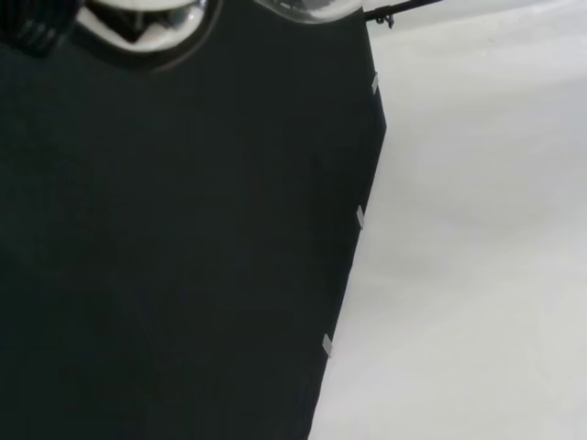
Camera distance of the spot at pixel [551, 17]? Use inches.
46.9 in
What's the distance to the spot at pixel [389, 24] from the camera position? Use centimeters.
127.5 cm
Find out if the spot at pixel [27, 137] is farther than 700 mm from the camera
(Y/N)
N
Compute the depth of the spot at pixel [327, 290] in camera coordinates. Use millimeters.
851 mm
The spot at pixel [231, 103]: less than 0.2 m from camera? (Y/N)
N
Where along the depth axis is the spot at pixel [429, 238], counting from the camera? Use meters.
0.933 m
